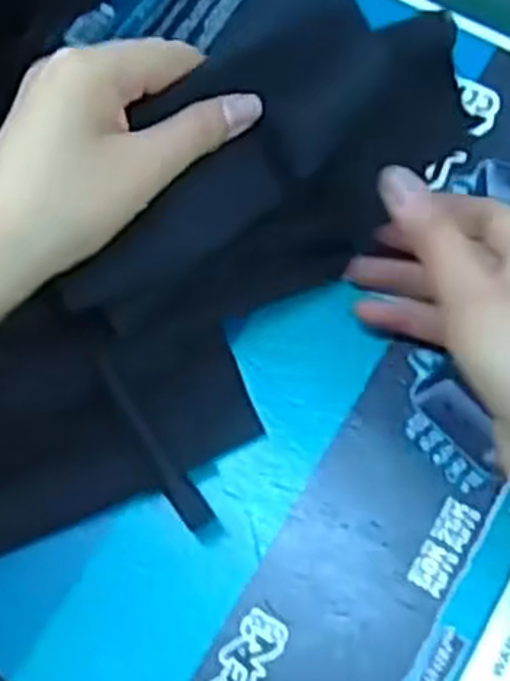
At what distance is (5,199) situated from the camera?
342 millimetres

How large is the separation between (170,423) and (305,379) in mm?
66

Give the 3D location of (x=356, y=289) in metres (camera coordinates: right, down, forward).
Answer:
(0.047, -0.024, 0.448)

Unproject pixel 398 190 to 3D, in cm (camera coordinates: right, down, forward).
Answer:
(5.6, -5.8, 37.1)

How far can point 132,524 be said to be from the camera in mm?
437

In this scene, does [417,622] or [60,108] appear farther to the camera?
[417,622]

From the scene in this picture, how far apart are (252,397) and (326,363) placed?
37 millimetres

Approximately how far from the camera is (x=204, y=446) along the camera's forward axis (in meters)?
0.43

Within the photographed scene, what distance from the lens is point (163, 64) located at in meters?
0.37

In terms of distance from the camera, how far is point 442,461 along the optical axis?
0.43 m

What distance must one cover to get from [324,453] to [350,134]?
0.14 meters

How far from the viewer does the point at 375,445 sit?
43.3cm

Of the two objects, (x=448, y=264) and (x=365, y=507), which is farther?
(x=365, y=507)

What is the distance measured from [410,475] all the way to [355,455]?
2.5 centimetres

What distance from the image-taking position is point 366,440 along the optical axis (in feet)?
1.42

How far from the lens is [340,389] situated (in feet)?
1.44

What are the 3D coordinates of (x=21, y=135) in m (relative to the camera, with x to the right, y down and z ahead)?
(-0.085, -0.075, 0.349)

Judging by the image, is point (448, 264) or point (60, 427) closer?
point (448, 264)

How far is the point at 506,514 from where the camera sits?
0.42 meters

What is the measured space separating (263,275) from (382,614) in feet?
0.50

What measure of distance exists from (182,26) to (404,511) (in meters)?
0.27
